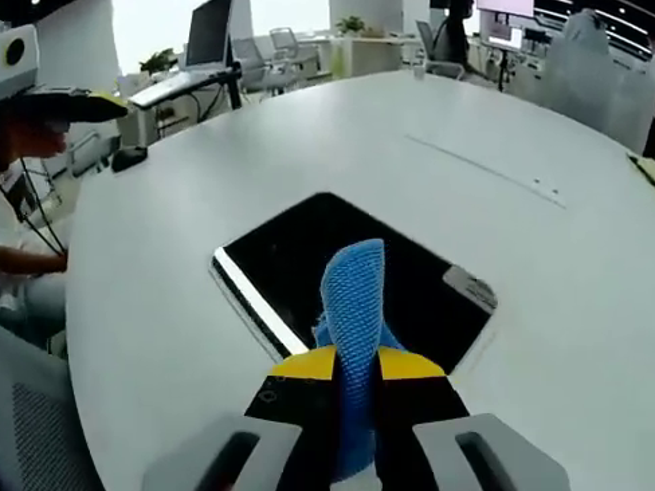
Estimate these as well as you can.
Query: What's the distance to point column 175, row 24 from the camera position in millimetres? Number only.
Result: 2745
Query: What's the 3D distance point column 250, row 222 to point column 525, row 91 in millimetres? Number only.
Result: 2675
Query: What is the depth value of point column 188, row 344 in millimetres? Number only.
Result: 206
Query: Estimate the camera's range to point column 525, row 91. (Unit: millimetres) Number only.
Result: 1768
